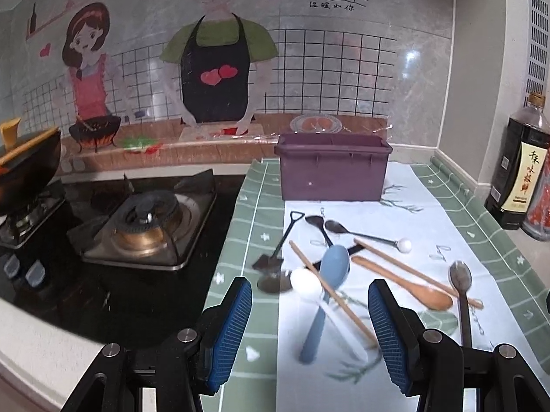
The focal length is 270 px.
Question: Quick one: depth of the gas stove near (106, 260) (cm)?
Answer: 31.1 cm

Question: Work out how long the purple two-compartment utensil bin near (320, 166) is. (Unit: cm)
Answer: 18.3 cm

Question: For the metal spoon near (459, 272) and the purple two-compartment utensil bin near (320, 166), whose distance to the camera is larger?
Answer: the purple two-compartment utensil bin

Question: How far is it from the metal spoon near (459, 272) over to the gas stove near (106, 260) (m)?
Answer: 0.501 m

